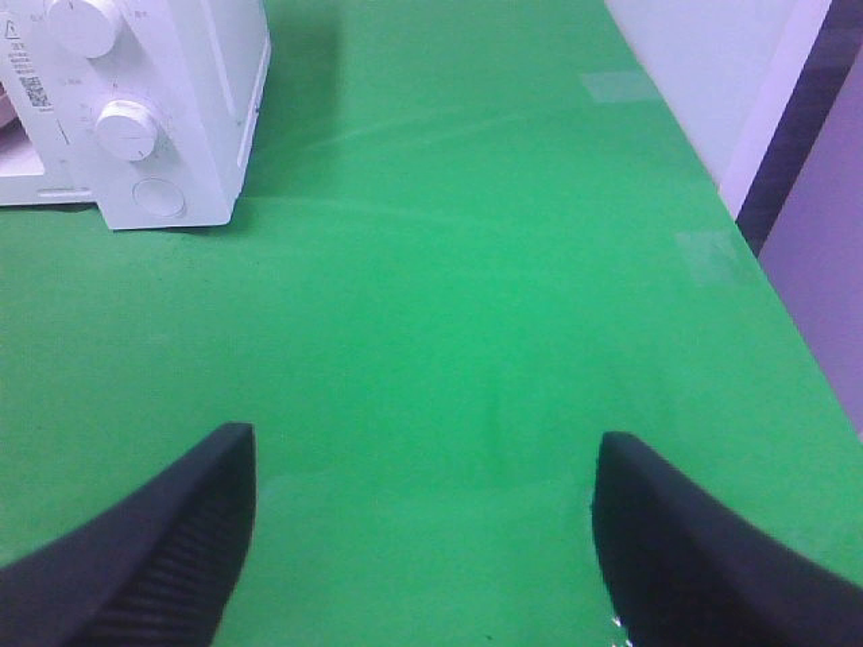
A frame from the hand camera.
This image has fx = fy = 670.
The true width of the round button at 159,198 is 0.035 m.
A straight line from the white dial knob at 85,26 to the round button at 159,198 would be 0.136 m long.
